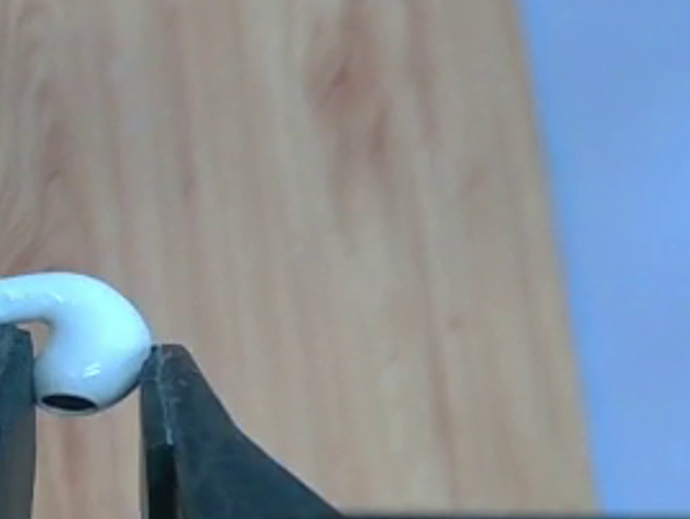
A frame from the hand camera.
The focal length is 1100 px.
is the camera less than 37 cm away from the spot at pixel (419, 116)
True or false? false
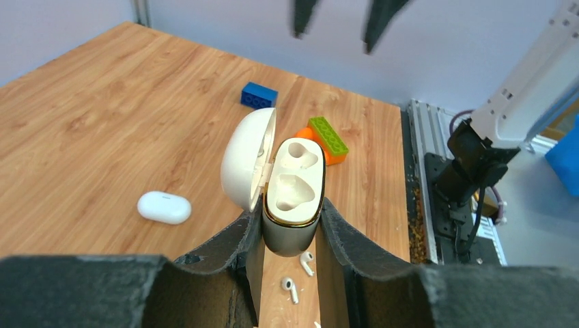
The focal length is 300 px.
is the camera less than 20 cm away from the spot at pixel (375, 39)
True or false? true
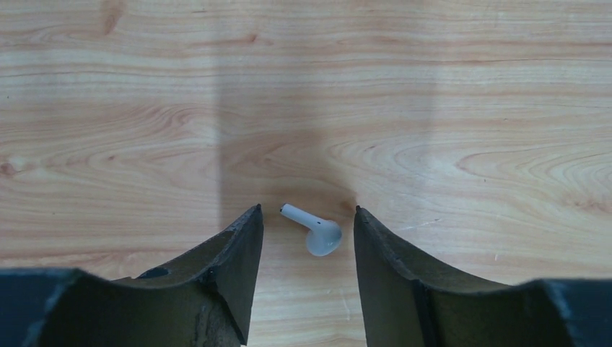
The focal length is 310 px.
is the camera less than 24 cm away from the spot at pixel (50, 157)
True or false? true
